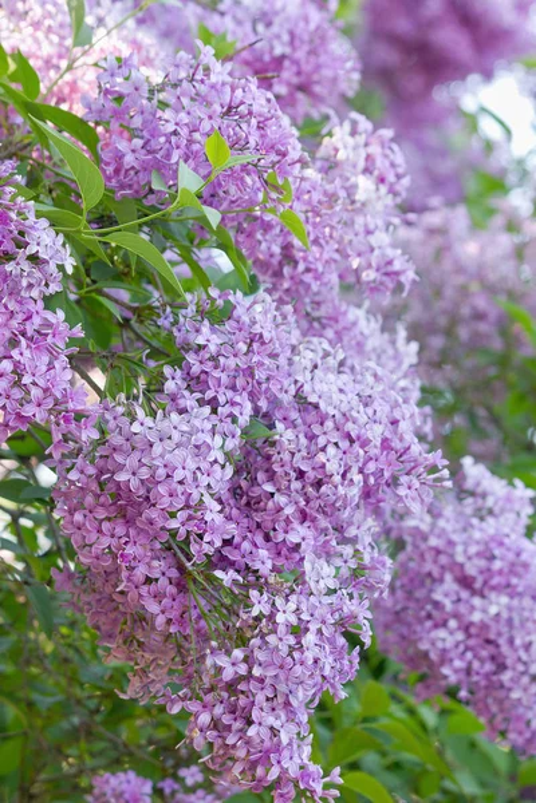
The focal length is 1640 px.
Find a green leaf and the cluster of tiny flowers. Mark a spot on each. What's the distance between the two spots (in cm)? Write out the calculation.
Green leaf: pixel (78, 166), depth ≈ 73.3 cm
Cluster of tiny flowers: pixel (337, 226), depth ≈ 89.4 cm
Gap in the image plane ≈ 12.3 cm
Depth gap = 89.4 - 73.3 = 16.1 cm
Straight-line distance = sqrt(gap in the image plane^2 + depth gap^2) = sqrt(12.3^2 + 16.1^2) = 20.3 cm
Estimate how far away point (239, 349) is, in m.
0.778
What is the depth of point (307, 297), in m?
0.917
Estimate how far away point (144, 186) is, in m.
0.819
